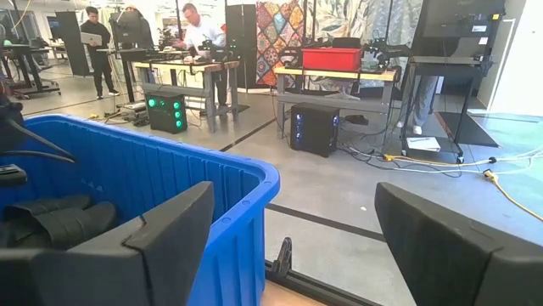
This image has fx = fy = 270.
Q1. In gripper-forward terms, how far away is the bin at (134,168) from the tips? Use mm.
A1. 332

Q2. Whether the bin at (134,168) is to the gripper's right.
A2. No

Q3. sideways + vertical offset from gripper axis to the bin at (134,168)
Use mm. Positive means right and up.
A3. (-245, -135)

